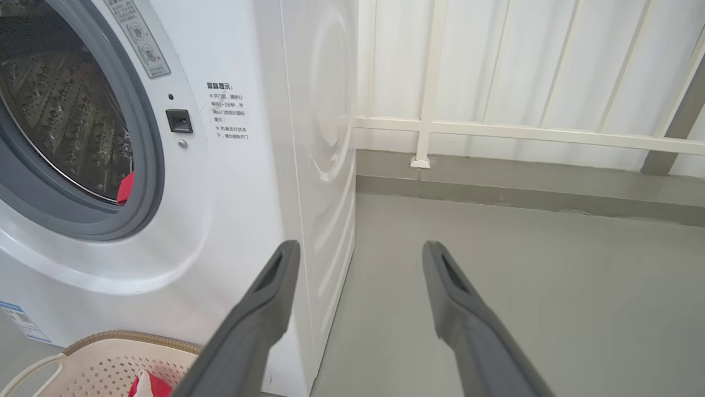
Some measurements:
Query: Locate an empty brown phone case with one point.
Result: I can't tell, because I don't see any empty brown phone case.
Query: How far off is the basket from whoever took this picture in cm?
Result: 42.6 centimeters
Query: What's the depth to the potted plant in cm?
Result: This image doesn't seem to have a potted plant in it.
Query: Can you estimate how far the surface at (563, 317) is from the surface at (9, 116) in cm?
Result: 102.7 centimeters
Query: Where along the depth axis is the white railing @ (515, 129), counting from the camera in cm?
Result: 101.5 centimeters
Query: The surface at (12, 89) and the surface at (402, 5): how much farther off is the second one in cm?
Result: 52.4 centimeters
